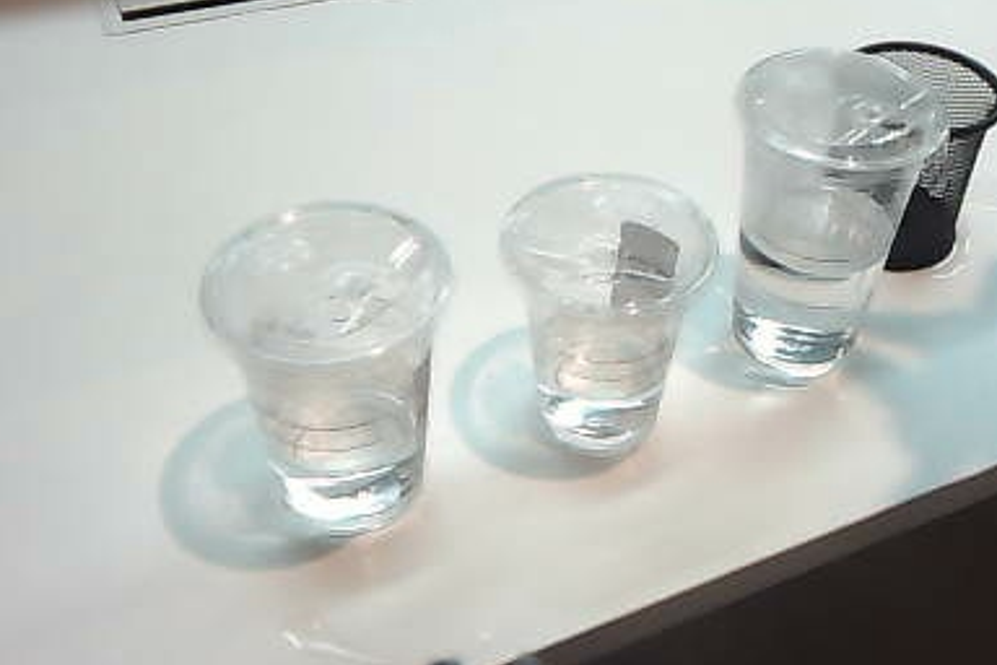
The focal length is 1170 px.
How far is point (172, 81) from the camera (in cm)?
78.4
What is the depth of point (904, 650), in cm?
130.9
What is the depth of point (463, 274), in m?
0.653
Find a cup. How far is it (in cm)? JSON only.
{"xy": [323, 297], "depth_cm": 45.7}
